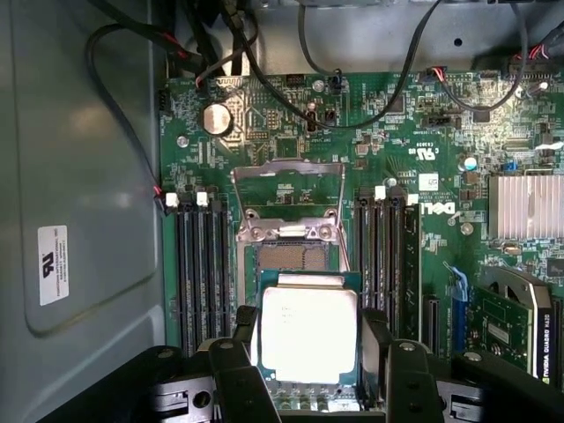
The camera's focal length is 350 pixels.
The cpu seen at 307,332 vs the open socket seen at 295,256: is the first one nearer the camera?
Yes
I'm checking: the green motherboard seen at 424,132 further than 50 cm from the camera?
No
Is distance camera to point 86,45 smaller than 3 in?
No
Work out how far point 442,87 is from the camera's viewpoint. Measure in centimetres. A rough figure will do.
That's 22 cm.
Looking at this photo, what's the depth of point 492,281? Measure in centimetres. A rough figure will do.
The depth is 20 cm.
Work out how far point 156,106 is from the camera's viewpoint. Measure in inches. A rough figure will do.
Somewhere near 9 in.
